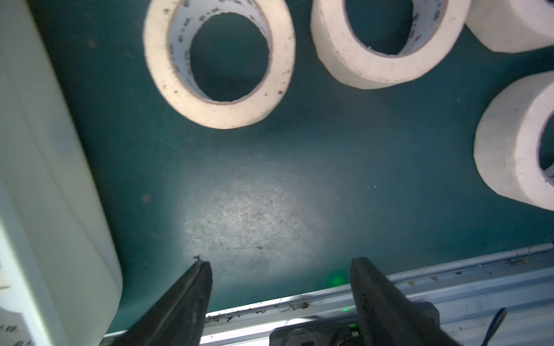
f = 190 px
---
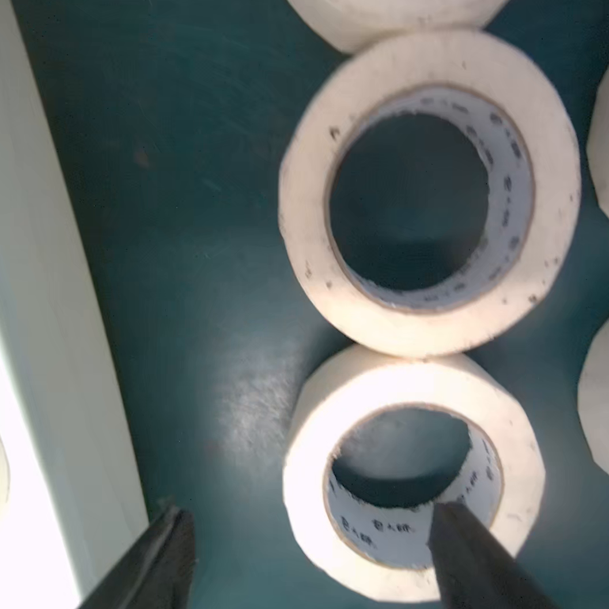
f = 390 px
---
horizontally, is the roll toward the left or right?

Right.

